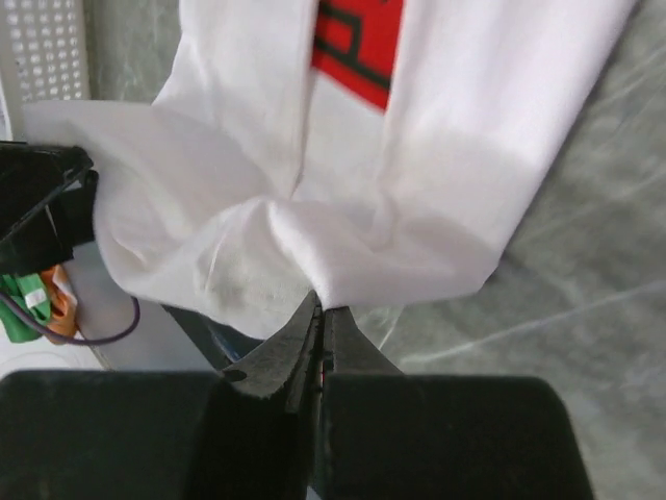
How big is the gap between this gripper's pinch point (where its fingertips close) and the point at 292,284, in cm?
1.5

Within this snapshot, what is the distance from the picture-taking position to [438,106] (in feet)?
0.630

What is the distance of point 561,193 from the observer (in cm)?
17.4

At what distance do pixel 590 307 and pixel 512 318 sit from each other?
0.037 metres

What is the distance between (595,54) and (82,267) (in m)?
0.770

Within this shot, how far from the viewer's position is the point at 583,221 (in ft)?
0.565

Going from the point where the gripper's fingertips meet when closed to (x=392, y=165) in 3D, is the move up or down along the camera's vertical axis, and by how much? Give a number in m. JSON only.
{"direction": "up", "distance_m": 0.063}

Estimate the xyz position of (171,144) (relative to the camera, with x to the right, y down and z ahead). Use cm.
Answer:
(-11.2, -6.9, 26.9)

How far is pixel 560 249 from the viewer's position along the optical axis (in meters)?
0.182

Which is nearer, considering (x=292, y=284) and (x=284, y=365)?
(x=284, y=365)

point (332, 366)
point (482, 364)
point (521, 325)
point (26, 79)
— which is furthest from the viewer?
point (26, 79)

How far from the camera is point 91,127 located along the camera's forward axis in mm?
243

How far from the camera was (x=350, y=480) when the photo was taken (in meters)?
0.029

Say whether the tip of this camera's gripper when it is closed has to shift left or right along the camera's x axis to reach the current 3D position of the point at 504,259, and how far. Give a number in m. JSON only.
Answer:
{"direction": "right", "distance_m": 0.086}

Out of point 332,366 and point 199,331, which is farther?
point 199,331

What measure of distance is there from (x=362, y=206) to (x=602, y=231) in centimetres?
12.0

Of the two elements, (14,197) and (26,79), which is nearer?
(14,197)

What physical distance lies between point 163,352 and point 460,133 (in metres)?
0.522

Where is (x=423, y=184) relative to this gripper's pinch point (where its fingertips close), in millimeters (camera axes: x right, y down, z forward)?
(48, -51, 63)

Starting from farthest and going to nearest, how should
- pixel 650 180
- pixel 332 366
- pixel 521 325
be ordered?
pixel 521 325 → pixel 650 180 → pixel 332 366

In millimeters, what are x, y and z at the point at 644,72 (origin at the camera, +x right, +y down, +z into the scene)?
(107, -62, 143)

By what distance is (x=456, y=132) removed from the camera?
0.191 m

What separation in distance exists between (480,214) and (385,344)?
121 millimetres

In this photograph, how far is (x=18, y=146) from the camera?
0.225 metres

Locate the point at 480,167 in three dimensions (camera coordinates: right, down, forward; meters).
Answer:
(0.064, -0.037, 0.189)

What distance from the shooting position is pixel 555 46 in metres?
0.156

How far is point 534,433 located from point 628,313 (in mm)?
179
